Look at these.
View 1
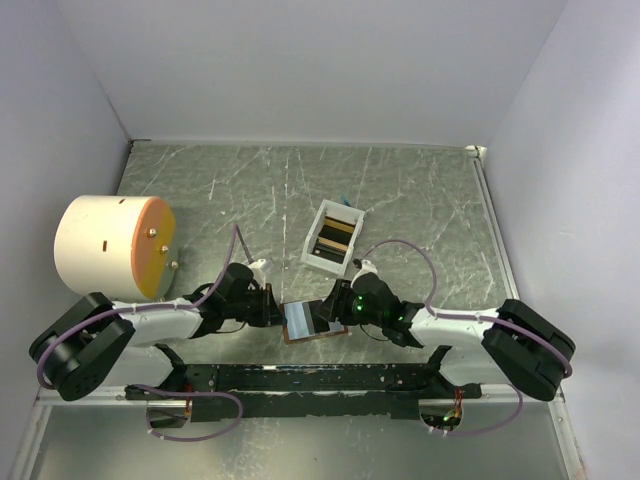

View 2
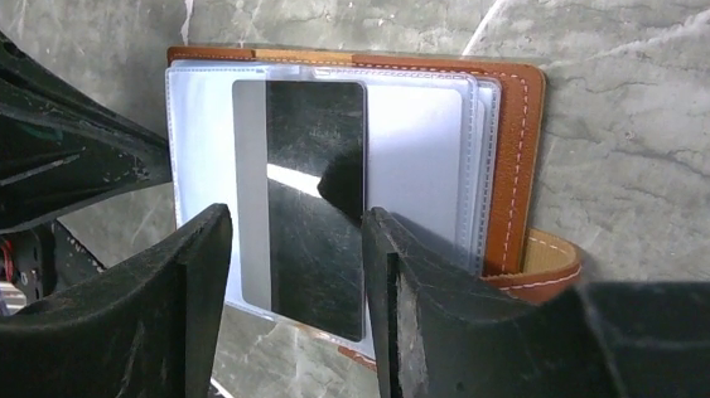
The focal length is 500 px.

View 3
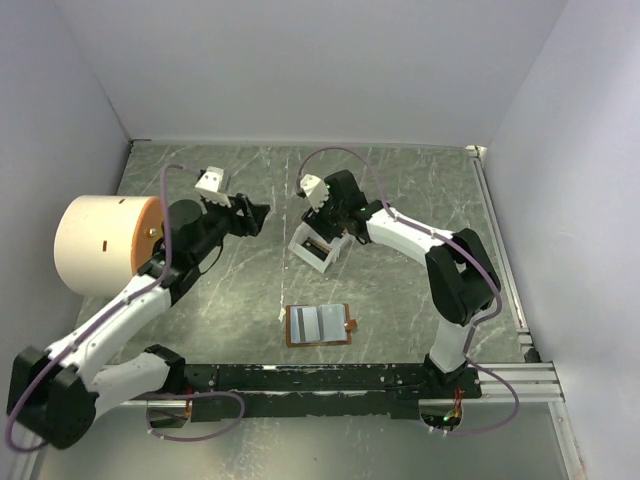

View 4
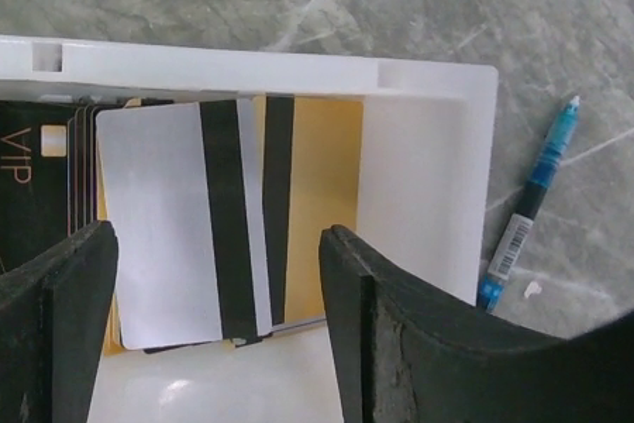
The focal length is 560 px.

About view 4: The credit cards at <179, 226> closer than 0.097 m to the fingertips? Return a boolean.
True
